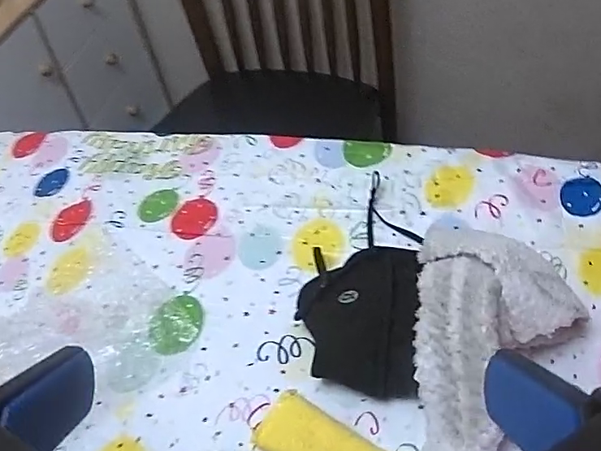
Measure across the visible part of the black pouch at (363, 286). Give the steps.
Actual span ~ 8.1 cm
Edges: (304, 284), (418, 288)
Span in the image = sqrt((418 - 304)**2 + (288 - 284)**2) = 114 px
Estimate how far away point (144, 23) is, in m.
1.279
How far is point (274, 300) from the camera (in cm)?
43.7
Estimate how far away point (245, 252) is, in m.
0.474
